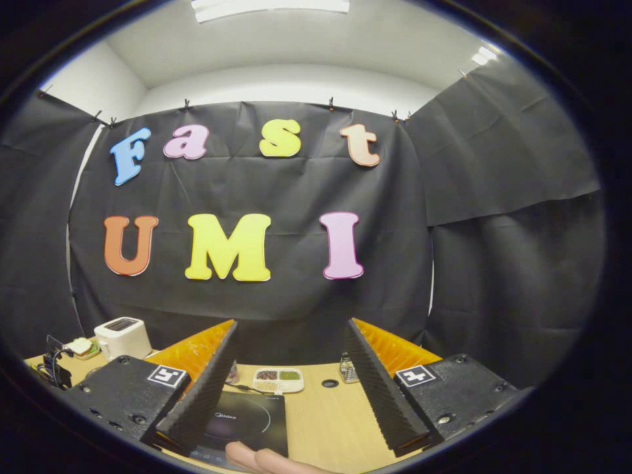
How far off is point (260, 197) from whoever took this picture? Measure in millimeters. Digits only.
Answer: 862
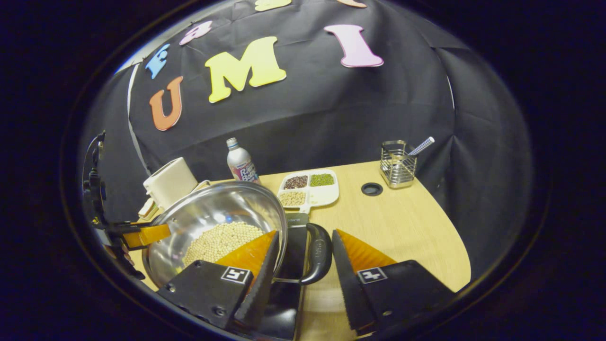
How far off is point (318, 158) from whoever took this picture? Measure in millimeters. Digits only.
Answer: 609
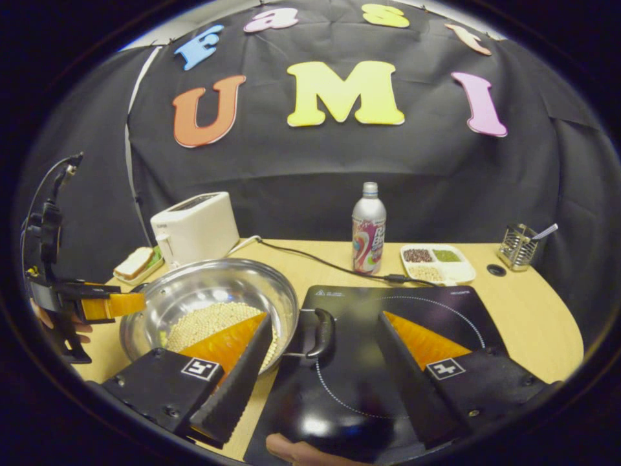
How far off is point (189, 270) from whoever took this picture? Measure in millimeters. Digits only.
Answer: 321
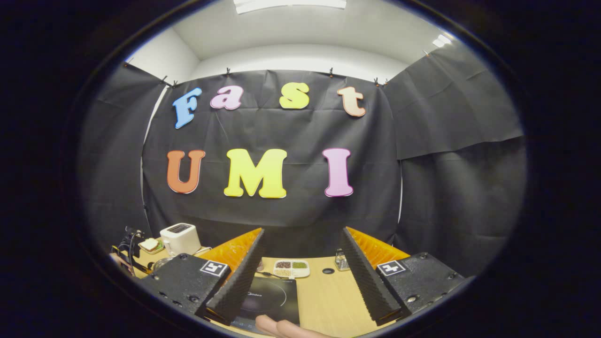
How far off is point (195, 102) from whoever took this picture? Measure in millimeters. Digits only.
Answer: 781
